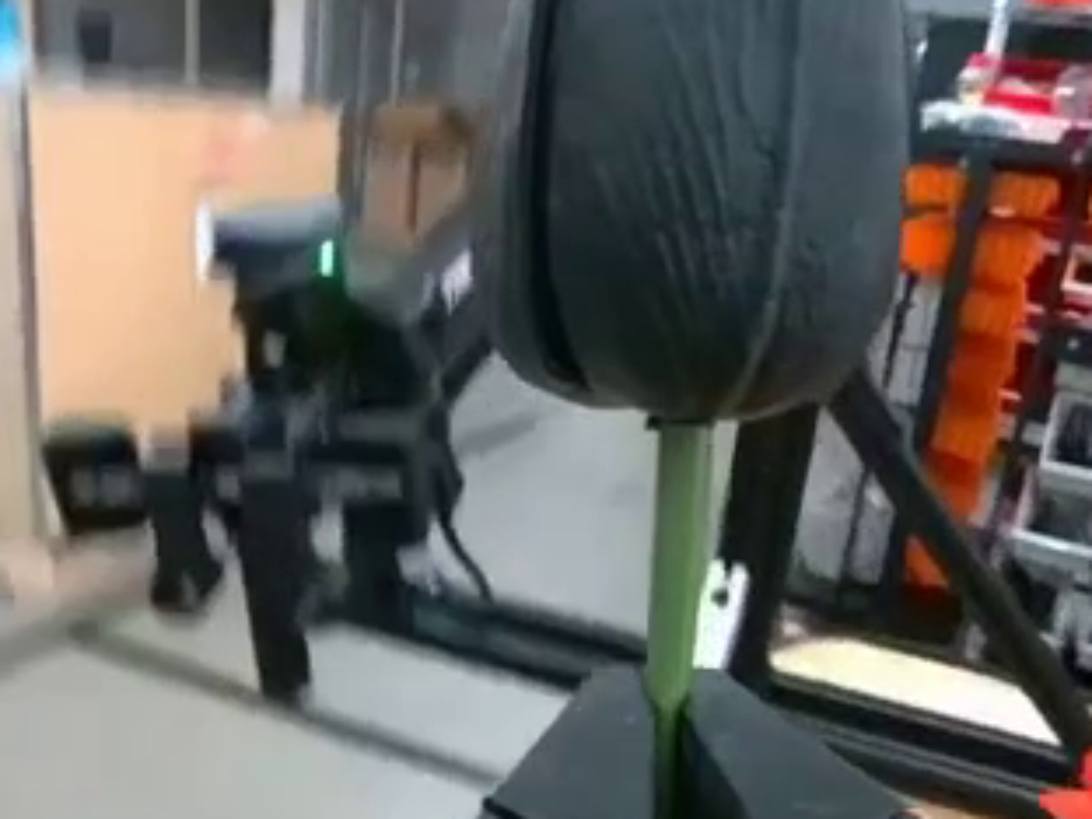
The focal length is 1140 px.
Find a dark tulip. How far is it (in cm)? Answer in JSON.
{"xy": [687, 201], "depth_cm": 8.4}
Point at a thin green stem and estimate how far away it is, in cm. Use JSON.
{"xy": [687, 460], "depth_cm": 9.7}
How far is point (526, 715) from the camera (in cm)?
230.9
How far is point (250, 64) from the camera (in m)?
4.983
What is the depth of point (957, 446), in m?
2.437
